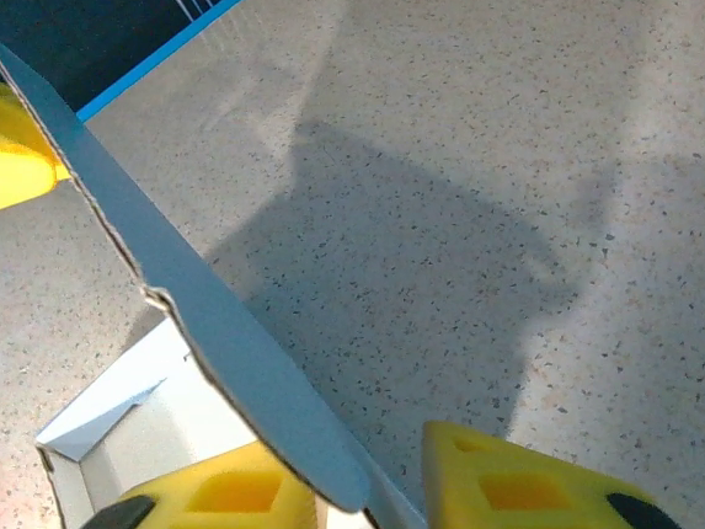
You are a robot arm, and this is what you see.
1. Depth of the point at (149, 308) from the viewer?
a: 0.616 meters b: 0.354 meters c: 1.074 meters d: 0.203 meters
b
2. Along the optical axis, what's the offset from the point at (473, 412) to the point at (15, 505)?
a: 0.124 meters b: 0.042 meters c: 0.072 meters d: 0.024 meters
c
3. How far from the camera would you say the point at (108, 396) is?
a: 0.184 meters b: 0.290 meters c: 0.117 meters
b
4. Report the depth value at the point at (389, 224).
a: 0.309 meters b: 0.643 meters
a
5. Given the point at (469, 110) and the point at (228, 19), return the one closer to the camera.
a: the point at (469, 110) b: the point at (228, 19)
a
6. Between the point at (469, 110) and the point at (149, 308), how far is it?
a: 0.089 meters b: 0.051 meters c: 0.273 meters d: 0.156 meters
c
